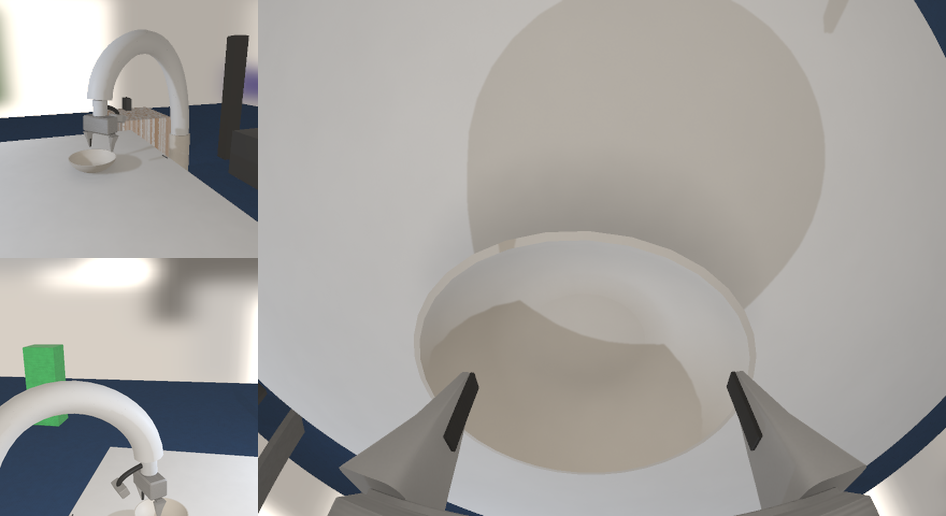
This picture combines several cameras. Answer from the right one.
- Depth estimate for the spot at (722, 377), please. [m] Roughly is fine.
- 0.14 m
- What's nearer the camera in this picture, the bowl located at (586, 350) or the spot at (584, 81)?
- the spot at (584, 81)
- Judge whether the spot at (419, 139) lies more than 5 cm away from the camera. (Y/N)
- Y
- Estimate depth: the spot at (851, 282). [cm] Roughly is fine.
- 15 cm
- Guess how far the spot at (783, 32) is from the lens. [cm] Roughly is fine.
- 10 cm
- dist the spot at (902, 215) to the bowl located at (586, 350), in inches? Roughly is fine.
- 8 in
